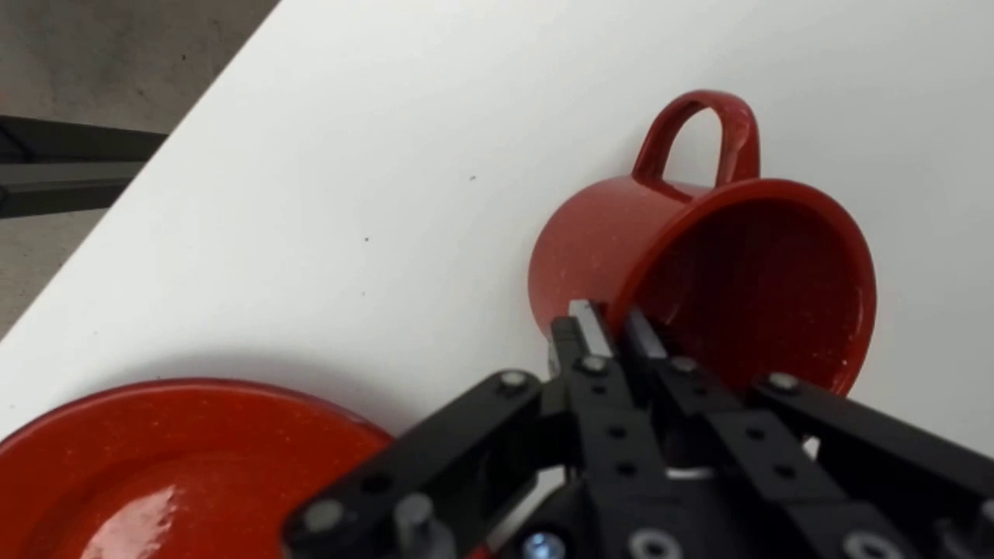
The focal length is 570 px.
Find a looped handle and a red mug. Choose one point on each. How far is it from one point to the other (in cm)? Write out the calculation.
Looped handle: at (742, 144), depth ~ 17.3 cm
Red mug: at (745, 272), depth ~ 21.8 cm
Difference across the image ~ 4.4 cm
Depth difference = 21.8 - 17.3 = 4.5 cm
Total distance = sqrt(difference across the image**2 + depth difference**2) = sqrt(4.4**2 + 4.5**2) = 6.3 cm
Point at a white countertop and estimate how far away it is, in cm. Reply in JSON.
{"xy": [311, 256], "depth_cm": 25.3}
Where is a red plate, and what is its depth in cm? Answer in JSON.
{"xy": [234, 458], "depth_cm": 25.5}
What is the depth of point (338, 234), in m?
0.252
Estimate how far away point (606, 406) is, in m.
0.109
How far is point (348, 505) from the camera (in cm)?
8.6
